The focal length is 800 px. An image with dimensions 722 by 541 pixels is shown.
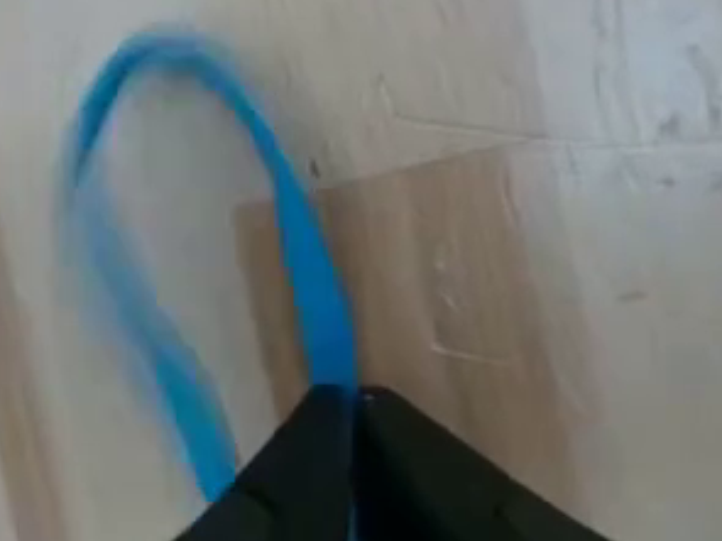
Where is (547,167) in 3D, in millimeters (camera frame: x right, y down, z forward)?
(22, -12, 97)

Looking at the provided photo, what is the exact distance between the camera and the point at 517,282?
0.099m

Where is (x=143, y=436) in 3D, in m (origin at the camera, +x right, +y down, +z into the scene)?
(-0.028, 0.022, 0.101)

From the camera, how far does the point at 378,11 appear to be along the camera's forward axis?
0.316 ft

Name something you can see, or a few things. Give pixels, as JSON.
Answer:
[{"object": "blue rubber band", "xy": [223, 302]}]

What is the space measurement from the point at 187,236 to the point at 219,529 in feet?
0.145

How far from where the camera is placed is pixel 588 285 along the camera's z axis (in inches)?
3.88

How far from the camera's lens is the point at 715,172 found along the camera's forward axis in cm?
9.7

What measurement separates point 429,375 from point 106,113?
52 millimetres

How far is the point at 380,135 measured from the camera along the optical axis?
9.8cm

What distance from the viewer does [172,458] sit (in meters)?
0.101

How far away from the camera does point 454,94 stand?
97 mm

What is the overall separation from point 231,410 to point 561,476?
0.042 meters

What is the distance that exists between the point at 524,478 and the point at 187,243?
0.051m

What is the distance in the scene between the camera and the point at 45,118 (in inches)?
3.86
